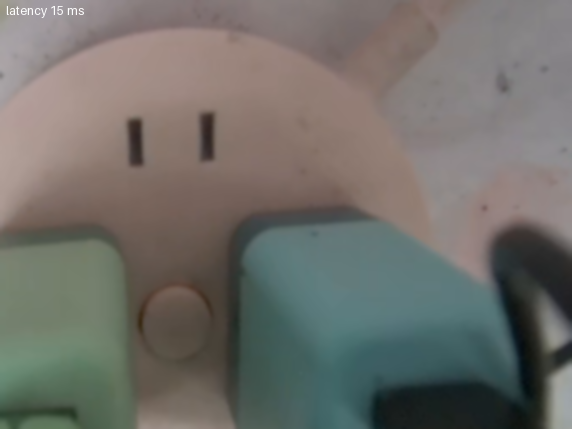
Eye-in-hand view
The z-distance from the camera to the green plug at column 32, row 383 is 58 millimeters.
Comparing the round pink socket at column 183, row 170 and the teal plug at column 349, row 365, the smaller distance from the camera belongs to the teal plug.
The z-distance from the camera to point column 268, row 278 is 86 millimeters.
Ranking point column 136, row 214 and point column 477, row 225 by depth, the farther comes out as point column 477, row 225.
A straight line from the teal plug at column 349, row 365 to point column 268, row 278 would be 22 millimeters long.
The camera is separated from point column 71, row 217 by 99 millimeters.
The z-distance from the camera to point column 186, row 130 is 102 millimeters.
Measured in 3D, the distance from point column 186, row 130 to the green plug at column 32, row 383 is 55 millimeters.
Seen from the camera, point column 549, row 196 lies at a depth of 161 millimeters.
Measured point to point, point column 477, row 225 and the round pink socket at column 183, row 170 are 82 millimeters apart.
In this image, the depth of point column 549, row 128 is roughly 156 millimeters.
